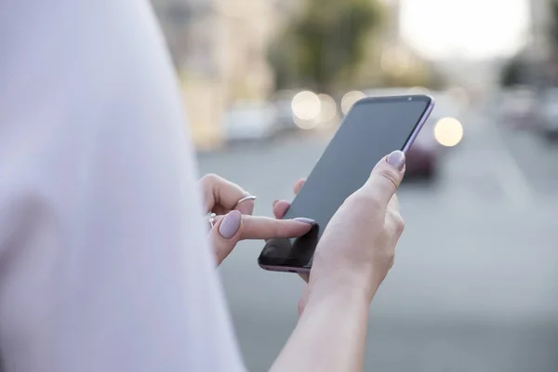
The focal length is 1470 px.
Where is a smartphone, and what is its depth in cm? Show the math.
Location: (347, 171)
Edge pixels: (267, 268), (416, 95)
Size in pixels = √((416 - 267)² + (268 - 95)²) = 228 px
Actual size ≈ 14.5 cm
Distance from the camera = focal length · actual size / size in pixels = 1470 · 14.5 / 228 = 93.5 cm
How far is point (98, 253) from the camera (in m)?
0.80
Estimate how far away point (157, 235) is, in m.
0.81
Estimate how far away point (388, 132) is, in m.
0.94
